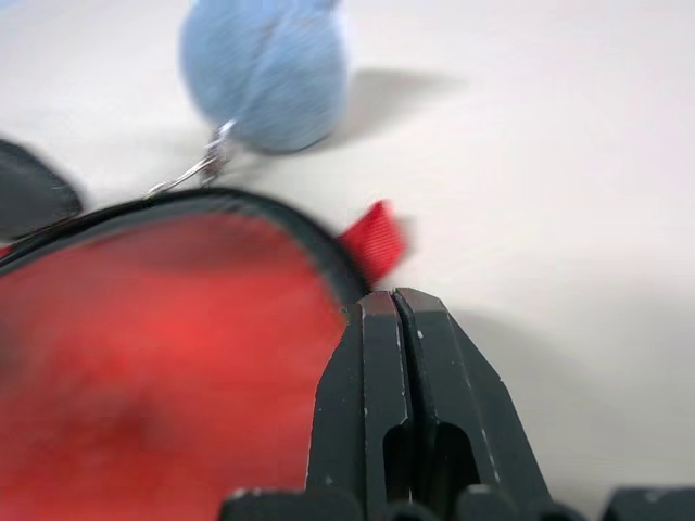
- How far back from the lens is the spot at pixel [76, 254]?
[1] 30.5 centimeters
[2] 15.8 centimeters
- 2
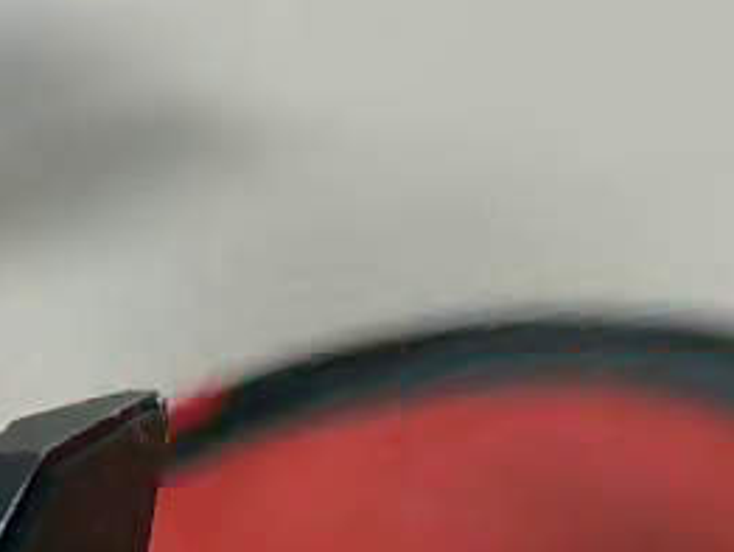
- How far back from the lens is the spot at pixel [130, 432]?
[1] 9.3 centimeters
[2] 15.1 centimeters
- 1
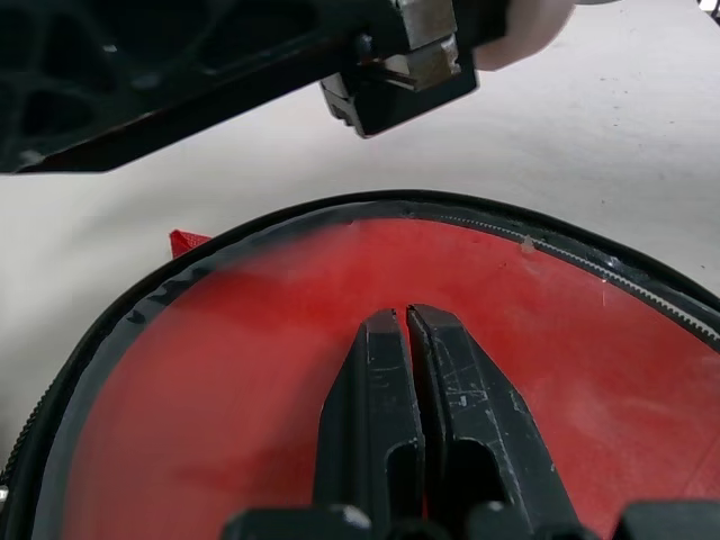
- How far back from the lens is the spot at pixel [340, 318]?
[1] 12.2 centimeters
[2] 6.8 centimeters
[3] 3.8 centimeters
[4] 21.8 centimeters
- 1
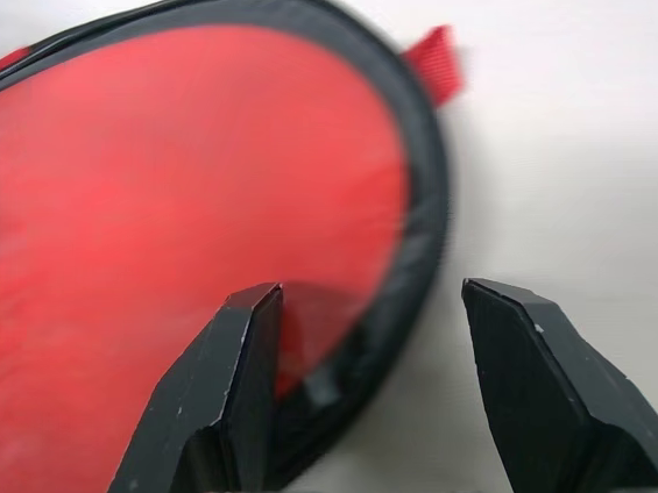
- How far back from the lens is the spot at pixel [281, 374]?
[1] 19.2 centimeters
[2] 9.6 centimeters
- 2
